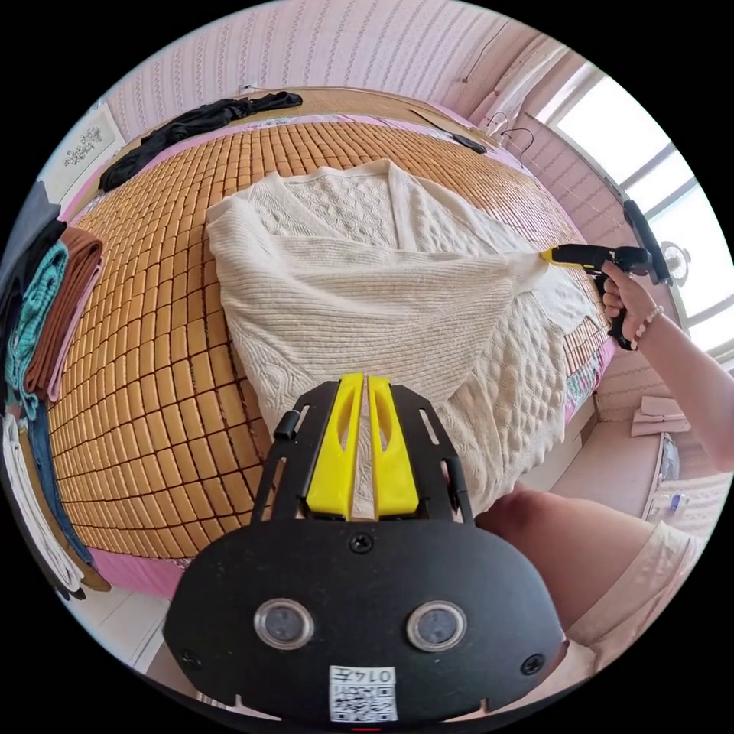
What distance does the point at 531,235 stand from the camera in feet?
1.316

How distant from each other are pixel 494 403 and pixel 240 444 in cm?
28.1

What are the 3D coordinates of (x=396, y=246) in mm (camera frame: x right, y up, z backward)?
(34, 172, -260)

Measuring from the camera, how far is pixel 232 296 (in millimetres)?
177

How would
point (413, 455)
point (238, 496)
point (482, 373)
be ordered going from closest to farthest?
point (413, 455)
point (238, 496)
point (482, 373)

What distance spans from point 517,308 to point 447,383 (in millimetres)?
198

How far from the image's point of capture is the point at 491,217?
0.351 m

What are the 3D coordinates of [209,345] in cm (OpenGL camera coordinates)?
(-16.3, 2.8, -17.9)

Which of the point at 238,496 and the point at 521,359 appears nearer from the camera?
the point at 238,496

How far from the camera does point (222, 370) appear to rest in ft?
0.586

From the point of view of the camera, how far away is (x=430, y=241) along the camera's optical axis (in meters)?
0.275

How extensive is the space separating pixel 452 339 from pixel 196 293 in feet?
0.958

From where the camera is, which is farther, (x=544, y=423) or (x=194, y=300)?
(x=544, y=423)

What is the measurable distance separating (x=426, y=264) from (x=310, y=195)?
0.206 m

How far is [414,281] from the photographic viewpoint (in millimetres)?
228

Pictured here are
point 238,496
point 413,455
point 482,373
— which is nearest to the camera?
point 413,455

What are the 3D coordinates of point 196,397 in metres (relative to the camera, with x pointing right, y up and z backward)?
(-0.170, -0.023, -0.168)

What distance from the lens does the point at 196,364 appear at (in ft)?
0.567

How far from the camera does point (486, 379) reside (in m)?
0.241

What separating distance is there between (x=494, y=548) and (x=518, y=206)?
0.785 m

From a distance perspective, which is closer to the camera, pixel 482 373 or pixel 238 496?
pixel 238 496

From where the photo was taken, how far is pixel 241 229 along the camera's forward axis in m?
0.179

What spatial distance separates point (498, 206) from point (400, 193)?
322 millimetres
